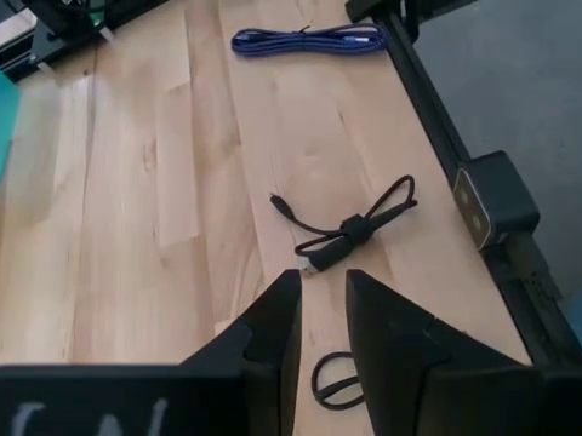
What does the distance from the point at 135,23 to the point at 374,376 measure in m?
0.567

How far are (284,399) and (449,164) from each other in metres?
0.258

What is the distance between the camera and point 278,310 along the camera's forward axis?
7.9cm

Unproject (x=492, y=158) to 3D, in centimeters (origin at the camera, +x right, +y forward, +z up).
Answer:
(11.3, 22.0, 3.4)

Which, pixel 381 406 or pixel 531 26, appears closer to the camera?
pixel 381 406

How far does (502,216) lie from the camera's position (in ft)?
0.673

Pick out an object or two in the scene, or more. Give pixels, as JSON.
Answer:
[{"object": "black cable", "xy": [349, 227]}]

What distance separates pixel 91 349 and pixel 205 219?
14.5 centimetres

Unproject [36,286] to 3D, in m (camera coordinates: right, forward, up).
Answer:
(-0.250, 0.381, -0.067)

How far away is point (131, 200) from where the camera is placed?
38.4 centimetres

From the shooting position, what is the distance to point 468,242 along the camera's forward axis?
0.259m

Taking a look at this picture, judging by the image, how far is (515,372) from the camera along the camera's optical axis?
39 mm

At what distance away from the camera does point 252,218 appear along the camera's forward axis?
12.80 inches

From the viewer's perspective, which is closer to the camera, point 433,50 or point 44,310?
point 44,310

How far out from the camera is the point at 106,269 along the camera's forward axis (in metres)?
0.359

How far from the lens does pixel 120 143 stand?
0.425m

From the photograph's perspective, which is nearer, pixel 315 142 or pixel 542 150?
pixel 315 142

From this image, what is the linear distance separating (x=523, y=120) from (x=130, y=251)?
116.5 cm
